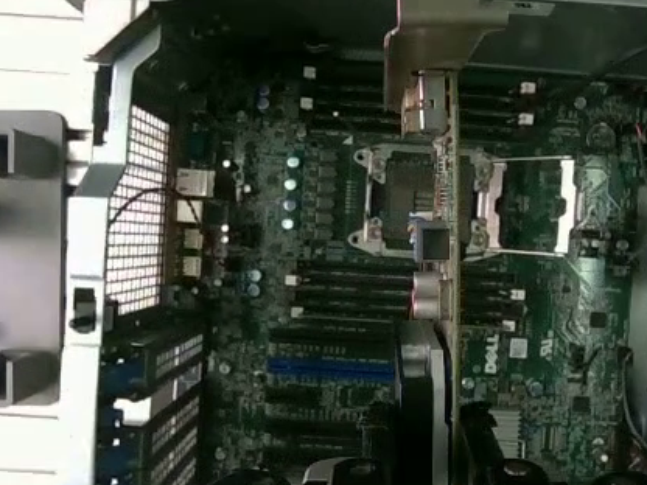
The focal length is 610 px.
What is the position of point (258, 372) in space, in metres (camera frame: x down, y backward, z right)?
(0.088, -0.423, -0.043)

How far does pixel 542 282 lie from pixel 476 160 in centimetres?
9.3

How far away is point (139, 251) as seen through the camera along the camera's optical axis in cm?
35.6

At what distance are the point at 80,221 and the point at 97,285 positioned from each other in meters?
0.029

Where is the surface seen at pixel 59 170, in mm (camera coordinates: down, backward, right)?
(-51, -451, -184)

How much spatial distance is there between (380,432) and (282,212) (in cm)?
29.6

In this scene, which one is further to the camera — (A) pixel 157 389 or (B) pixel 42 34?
(B) pixel 42 34

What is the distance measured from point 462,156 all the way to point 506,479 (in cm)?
32.6

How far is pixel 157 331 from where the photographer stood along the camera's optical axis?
0.355 meters

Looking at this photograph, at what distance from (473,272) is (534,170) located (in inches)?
3.19

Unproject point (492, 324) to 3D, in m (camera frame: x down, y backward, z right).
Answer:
(0.055, -0.404, 0.114)

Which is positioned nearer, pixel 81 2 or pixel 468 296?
pixel 81 2

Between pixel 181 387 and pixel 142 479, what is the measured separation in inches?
2.55

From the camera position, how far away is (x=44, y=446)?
457 millimetres

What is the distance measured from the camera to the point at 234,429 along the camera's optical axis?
1.395 feet

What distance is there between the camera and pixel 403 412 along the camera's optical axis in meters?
0.141

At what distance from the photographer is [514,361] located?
404mm

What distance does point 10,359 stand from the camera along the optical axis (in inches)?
17.33

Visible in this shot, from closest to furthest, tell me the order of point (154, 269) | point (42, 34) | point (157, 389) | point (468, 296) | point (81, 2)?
point (81, 2)
point (157, 389)
point (154, 269)
point (468, 296)
point (42, 34)

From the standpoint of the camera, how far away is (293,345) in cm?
41.9

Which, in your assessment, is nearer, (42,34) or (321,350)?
(321,350)

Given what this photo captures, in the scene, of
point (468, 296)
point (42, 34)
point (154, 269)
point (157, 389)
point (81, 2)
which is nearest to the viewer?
point (81, 2)

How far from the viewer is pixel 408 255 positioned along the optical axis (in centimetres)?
40.9
